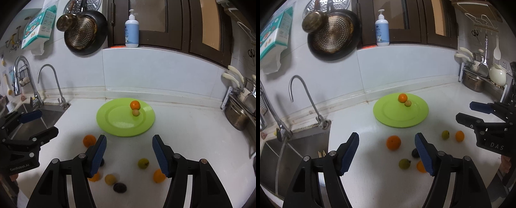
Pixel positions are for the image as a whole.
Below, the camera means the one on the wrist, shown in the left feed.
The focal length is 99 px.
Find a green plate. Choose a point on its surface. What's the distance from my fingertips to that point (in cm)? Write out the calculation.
Where the fingertips would meet: at (130, 137), depth ≈ 12.9 cm
Green plate: at (112, 123), depth ≈ 34.1 cm
Ahead = object depth - fingertip depth = 34.1 - 12.9 = 21.2 cm
Right of the fingertips ≈ -6.1 cm
Down from the fingertips ≈ 1.0 cm
Distance = √(ahead² + right² + down²) = √(21.2² + (-6.1)² + 1.0²) = 22.1 cm
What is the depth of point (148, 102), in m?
0.459
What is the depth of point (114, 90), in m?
0.464
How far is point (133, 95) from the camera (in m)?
0.463
